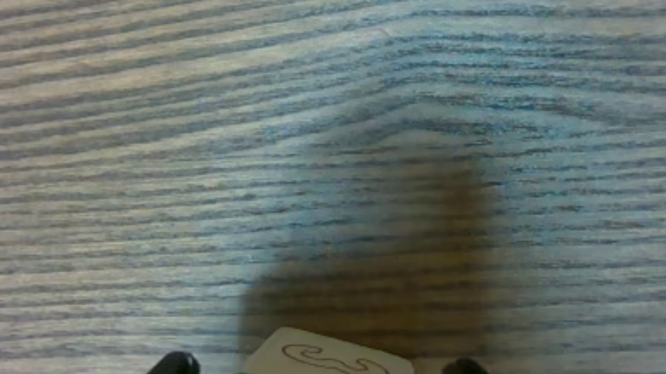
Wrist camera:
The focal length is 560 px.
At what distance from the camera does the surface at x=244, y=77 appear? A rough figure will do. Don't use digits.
twelve centimetres

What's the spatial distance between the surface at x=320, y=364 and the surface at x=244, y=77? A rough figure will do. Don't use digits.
six centimetres

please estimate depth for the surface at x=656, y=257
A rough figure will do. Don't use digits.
eleven centimetres

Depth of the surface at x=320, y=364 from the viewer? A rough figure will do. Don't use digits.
ten centimetres

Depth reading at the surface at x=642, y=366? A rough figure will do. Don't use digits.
eleven centimetres

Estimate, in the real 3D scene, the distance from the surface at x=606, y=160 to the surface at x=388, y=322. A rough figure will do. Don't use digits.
five centimetres

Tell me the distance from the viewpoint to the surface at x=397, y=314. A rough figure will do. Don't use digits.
twelve centimetres

